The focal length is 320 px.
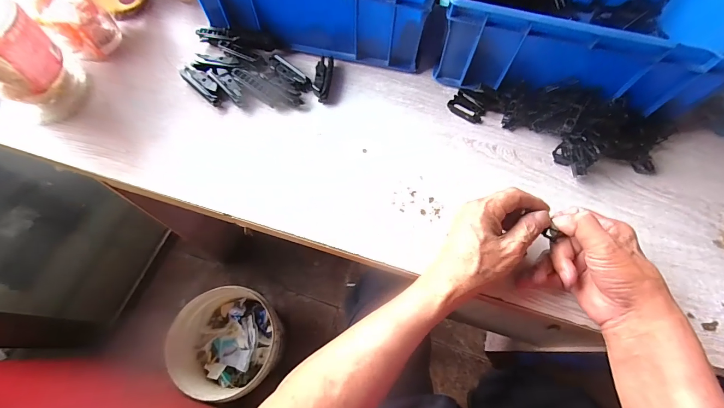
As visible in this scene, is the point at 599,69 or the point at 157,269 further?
the point at 157,269

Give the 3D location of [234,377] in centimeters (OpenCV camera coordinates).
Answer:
(-35.9, 48.9, 91.4)

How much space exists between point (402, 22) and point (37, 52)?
0.443 meters

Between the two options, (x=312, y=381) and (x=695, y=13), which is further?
(x=695, y=13)

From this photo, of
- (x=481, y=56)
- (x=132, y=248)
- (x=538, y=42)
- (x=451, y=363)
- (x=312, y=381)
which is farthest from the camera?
(x=132, y=248)

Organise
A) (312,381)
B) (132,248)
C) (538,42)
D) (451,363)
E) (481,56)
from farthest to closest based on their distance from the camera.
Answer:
(132,248) → (451,363) → (481,56) → (538,42) → (312,381)

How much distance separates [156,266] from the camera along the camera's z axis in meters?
1.101

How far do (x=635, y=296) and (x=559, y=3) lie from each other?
0.488 meters

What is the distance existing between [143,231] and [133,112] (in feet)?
3.803

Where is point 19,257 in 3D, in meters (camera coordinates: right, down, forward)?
(-1.062, 0.167, 1.006)

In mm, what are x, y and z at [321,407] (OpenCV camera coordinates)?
(-36, 177, 283)

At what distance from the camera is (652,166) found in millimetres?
423

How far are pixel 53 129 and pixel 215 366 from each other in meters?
0.750

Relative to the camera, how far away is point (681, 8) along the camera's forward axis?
1.551 ft

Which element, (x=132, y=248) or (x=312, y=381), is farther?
(x=132, y=248)

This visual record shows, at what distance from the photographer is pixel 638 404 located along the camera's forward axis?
0.274m

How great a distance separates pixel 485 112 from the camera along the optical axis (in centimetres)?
46.6

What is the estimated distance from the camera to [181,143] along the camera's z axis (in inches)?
17.34

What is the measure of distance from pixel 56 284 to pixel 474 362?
1.437 metres

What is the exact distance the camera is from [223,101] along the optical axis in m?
0.449

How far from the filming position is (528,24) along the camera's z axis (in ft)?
1.201

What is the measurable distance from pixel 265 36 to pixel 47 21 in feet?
0.904

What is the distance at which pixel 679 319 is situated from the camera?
0.868 feet
